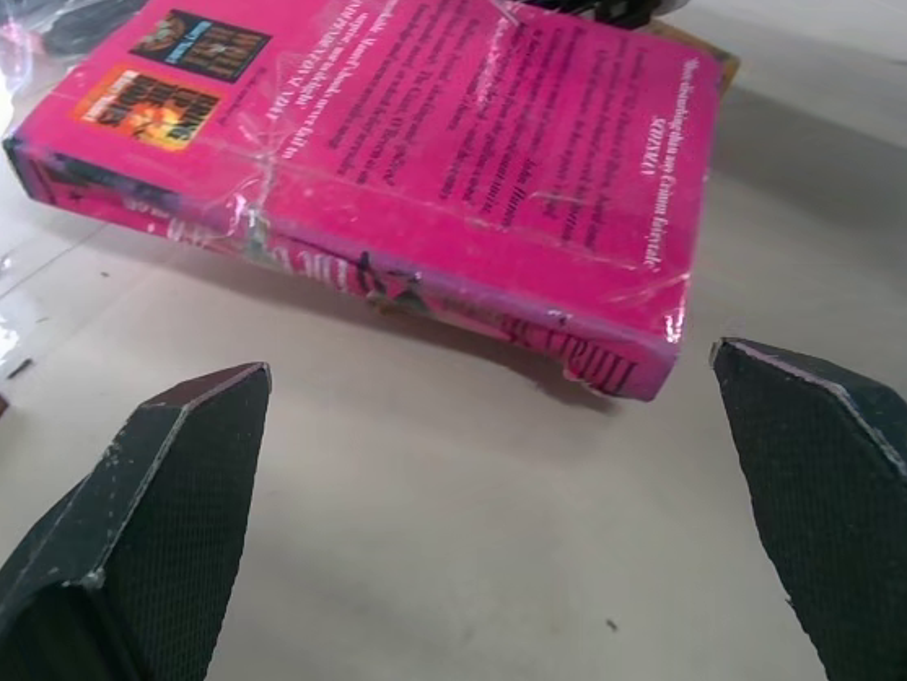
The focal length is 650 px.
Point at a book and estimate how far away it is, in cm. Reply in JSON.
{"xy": [482, 163], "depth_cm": 17.7}
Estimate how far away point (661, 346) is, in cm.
15.5
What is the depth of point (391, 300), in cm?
16.9
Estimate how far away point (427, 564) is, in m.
0.154
